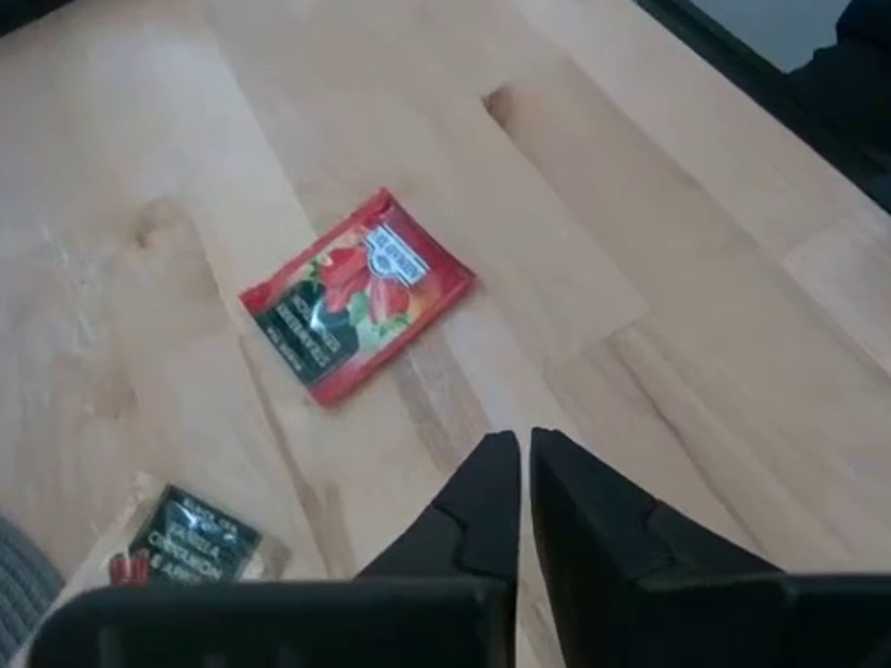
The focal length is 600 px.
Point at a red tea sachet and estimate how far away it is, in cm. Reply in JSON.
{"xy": [351, 299], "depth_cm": 23.4}
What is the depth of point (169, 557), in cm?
20.1
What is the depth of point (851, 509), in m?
0.172
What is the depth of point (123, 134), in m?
0.317
